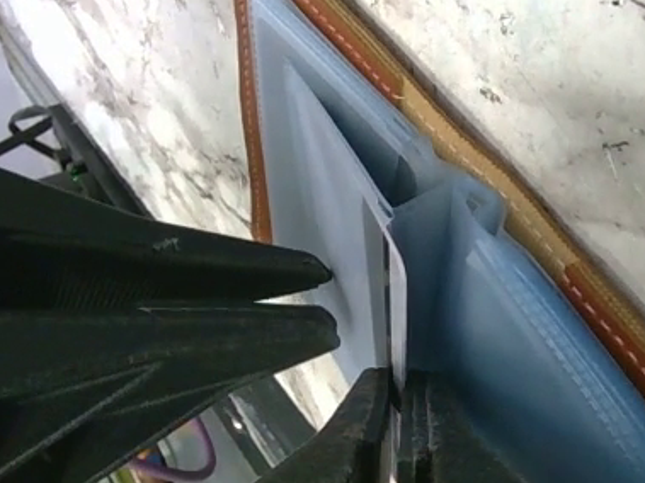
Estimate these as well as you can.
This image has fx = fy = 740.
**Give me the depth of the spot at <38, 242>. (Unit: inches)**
Depth: 6 in.

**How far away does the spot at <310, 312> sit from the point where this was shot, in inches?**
It's roughly 7 in from the lens.

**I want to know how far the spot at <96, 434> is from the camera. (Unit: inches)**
That's 7 in.

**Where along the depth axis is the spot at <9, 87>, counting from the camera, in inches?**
Approximately 28 in.

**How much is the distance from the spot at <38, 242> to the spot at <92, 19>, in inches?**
Just about 9 in.

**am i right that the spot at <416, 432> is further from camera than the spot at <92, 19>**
no

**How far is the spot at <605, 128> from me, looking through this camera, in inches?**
Its depth is about 4 in.

